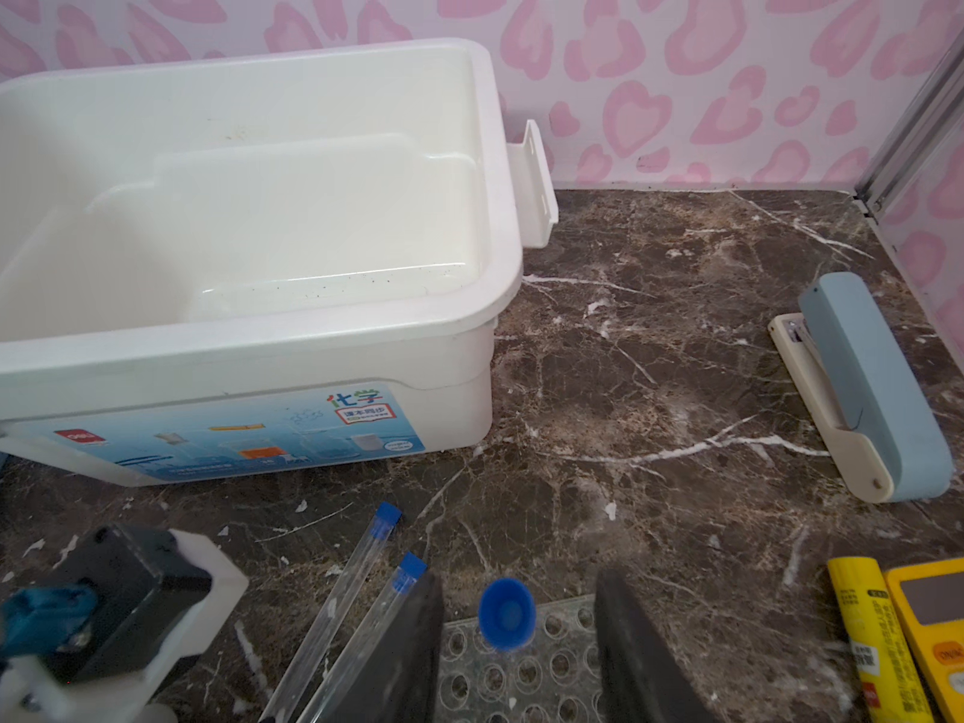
If the camera were rotated 180 degrees about its viewing axis, would the stapler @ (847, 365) appear to the right of the gripper? No
To tow the white plastic bin @ (232, 242) toward the nearer side edge of the picture, do you pull it right? No
Would rotating the camera to the right push the white plastic bin @ (232, 242) further from the centre of view? Yes
Shifting the gripper to the camera's right: is that moving closer to the stapler? Yes
